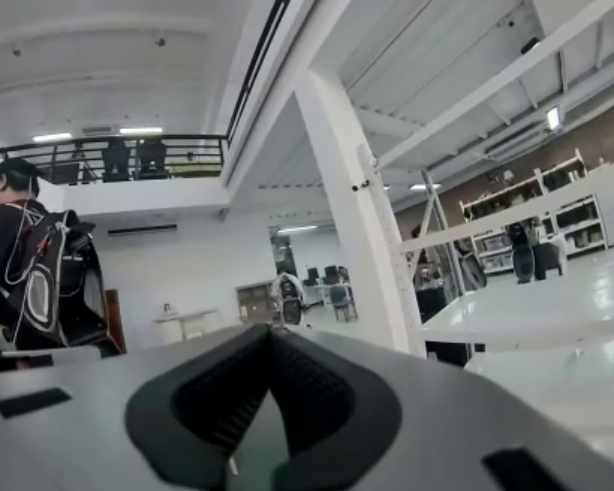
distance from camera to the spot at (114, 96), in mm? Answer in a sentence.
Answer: The camera sees the spot at (114, 96) at a depth of 3777 mm.
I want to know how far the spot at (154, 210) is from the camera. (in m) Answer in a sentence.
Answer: Seen from the camera, the spot at (154, 210) lies at a depth of 2.69 m.
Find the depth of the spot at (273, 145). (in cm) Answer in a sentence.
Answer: The range from the camera to the spot at (273, 145) is 205 cm.
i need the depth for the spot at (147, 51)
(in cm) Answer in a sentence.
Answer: In camera coordinates, the spot at (147, 51) has a depth of 312 cm.
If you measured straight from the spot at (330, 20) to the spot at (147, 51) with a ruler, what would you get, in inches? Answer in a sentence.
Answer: The real-world distance between the spot at (330, 20) and the spot at (147, 51) is approximately 205 in.
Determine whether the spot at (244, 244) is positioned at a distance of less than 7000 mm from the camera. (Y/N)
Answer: Y.
